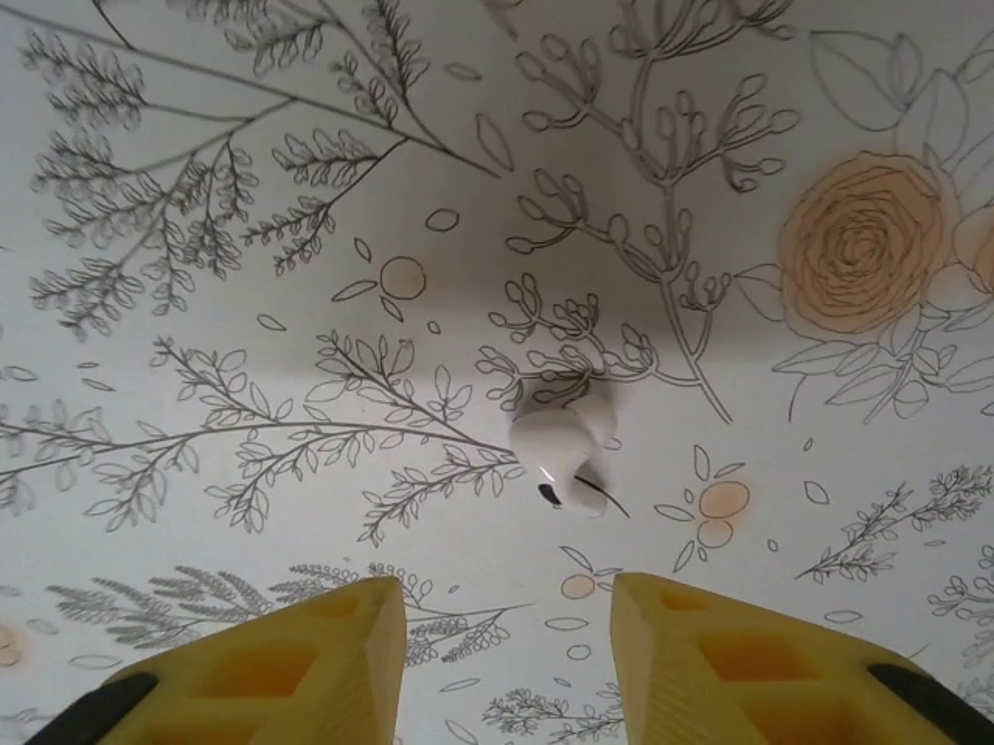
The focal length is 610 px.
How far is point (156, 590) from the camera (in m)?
0.141
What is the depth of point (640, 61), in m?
0.110
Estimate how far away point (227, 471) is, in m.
0.132
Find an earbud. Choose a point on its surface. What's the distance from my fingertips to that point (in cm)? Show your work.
Where the fingertips would meet: at (509, 602), depth ~ 9.3 cm
Earbud: at (553, 441), depth ~ 13.6 cm
Forward = object depth - fingertip depth = 13.6 - 9.3 = 4.3 cm
Right of the fingertips ~ 1.0 cm
Down from the fingertips ~ -2.0 cm
Straight-line distance = sqrt(forward**2 + right**2 + down**2) = sqrt(4.3**2 + 1.0**2 + (-2.0)**2) = 4.8 cm
